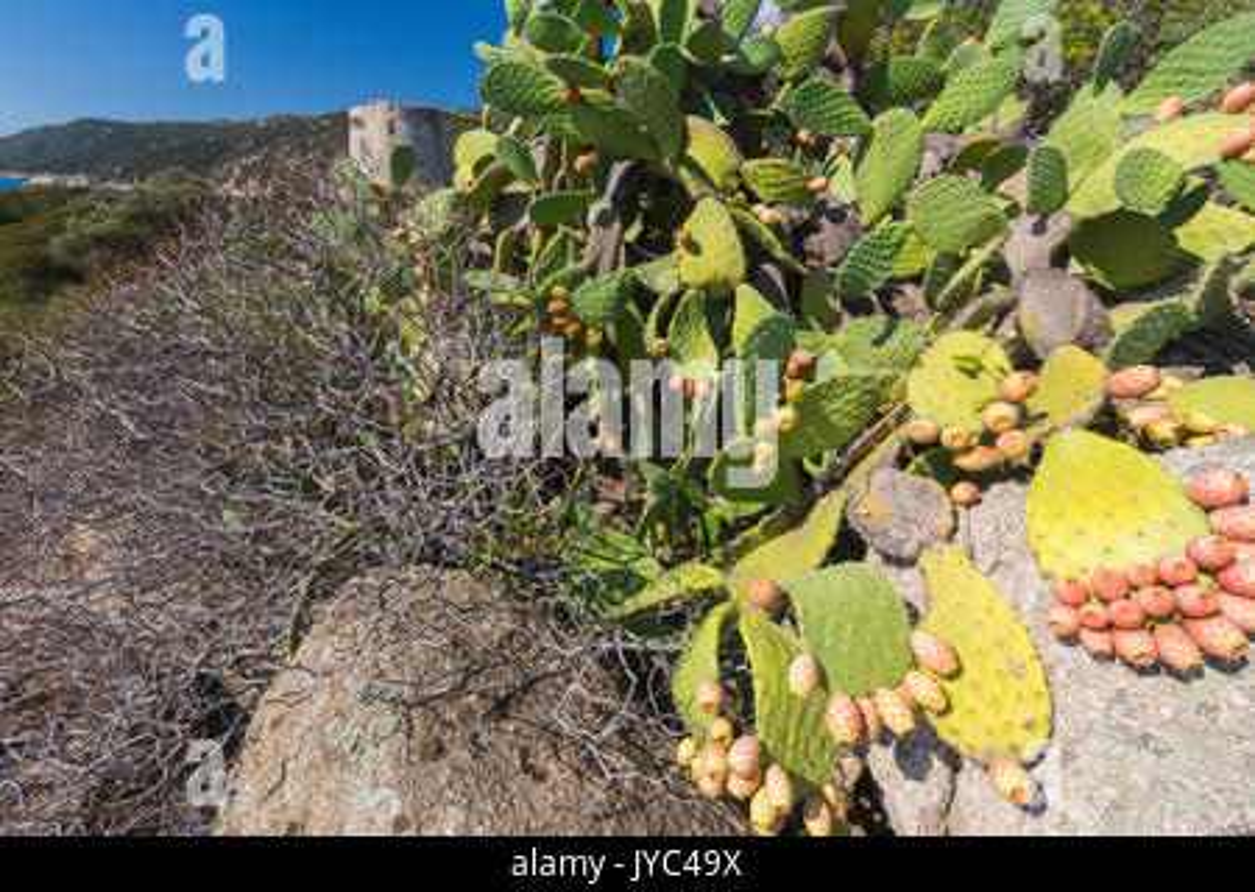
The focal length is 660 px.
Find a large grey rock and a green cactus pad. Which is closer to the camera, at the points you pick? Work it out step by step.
Large grey rock: pixel (453, 728), depth ≈ 107.0 cm
Green cactus pad: pixel (985, 664), depth ≈ 94.6 cm
Comparison: 94.6 < 107.0
Closer: green cactus pad
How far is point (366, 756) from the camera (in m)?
1.026
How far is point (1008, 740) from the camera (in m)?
0.914
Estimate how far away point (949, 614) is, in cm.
99.3
